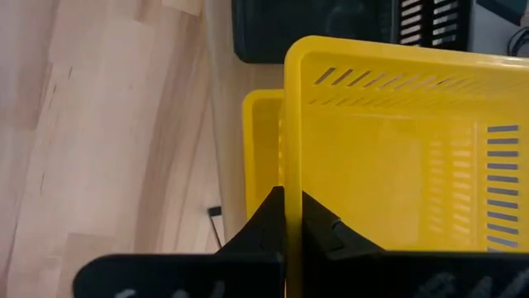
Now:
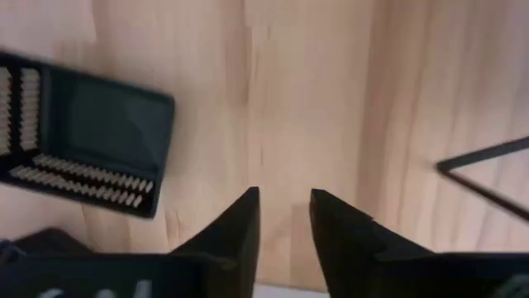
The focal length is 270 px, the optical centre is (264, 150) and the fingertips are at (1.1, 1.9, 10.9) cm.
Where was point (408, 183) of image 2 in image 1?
[184, 224]
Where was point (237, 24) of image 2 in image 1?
[39, 58]
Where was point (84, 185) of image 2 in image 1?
out of view
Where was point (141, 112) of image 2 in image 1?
out of view
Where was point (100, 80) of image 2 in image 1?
out of view
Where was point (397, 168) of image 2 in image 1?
[175, 210]
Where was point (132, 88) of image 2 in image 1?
out of view
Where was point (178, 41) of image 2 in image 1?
out of view
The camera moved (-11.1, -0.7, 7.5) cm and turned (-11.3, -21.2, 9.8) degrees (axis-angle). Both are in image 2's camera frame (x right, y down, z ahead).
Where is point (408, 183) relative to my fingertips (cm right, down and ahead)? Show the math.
Same point in image 1: (184, 224)
Lens distortion: small
Corrected for the turn = (184, 224) rotated by (11.3, 21.2, -9.8) degrees = (295, 171)
Parallax in x = 295 - 408 = -113 px
Pixels from centre = 295 - 264 = 31 px
Depth = (focal length * move right - pixels from centre * move ahead) / parallax = (270 * (-11.1) - 31 * 7.5) / (-113) = (-2997 - 232.5) / (-113) = -3229.5 / (-113) = 28.6 cm
Right of the camera ≈ 15.5 cm
Down from the camera ≈ 3.5 cm
From the fingertips = (right, down, depth) - fingertips = (15.5, 3.5, 28.6) - (1.1, 1.9, 10.9) = (14.4, 1.6, 17.7) cm
If I closed now, would that point be between the fingertips? no
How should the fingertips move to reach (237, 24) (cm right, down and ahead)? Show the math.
Same point in image 1: (39, 58)
Lens distortion: small
Corrected for the turn = (39, 58) rotated by (11.3, 21.2, -9.8) degrees = (150, 48)
Parallax in x = 150 - 237 = -87 px
Pixels from centre = 150 - 264 = -114 px
Depth = (focal length * move right - pixels from centre * move ahead) / parallax = (270 * (-11.1) - (-114) * 7.5) / (-87) = (-2997 - (-855)) / (-87) = -2142 / (-87) = 24.6 cm
Right of the camera = (x - centre x) * depth / focal length = (237 - 264) * 24.6 / 270 = -2.5 cm
Down from the camera = (y - centre y) * depth / focal length = (24 - 150) * 24.6 / 270 = -11.5 cm
From the fingertips = (right, down, depth) - fingertips = (-2.5, -11.5, 24.6) - (1.1, 1.9, 10.9) = (-3.6, -13.4, 13.7) cm
If I closed now, would that point be between the fingertips? no
